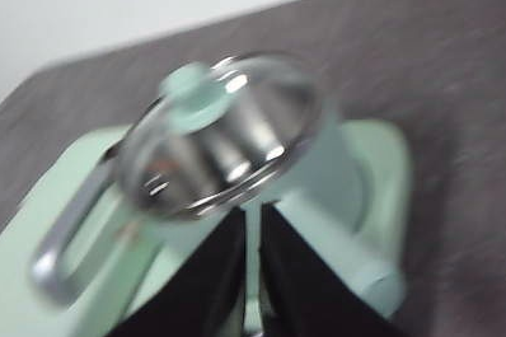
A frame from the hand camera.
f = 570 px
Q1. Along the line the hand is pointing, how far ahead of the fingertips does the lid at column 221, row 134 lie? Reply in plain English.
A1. About 10.1 inches along the axis.

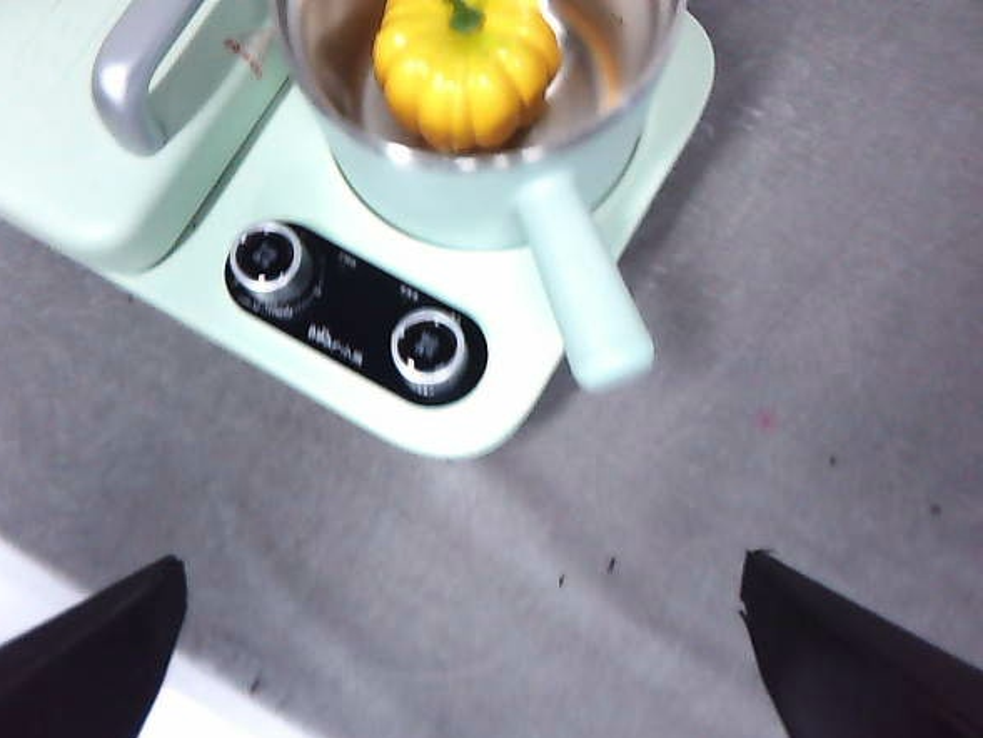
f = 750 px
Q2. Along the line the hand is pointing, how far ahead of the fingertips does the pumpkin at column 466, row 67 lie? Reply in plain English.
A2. About 9.5 inches along the axis.

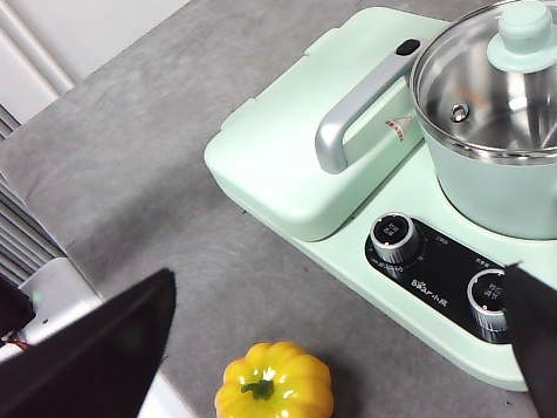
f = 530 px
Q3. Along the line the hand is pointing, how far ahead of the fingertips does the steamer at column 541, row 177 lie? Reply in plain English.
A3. About 7.3 inches along the axis.

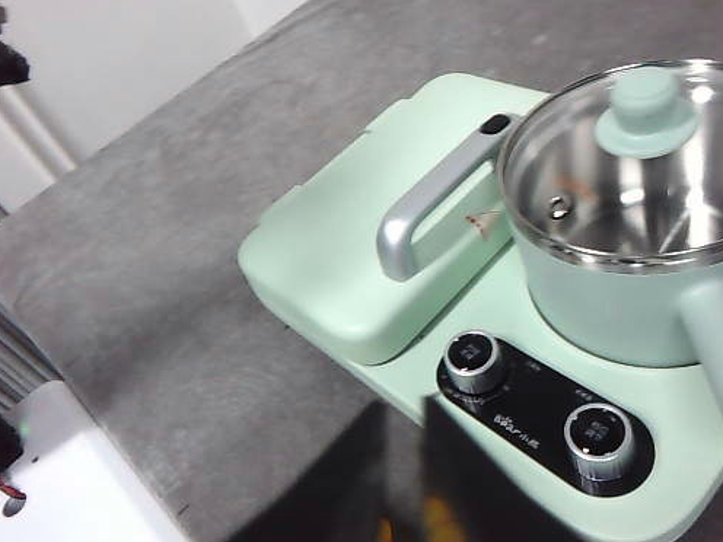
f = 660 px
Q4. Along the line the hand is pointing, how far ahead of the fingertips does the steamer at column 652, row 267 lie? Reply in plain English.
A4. About 7.1 inches along the axis.

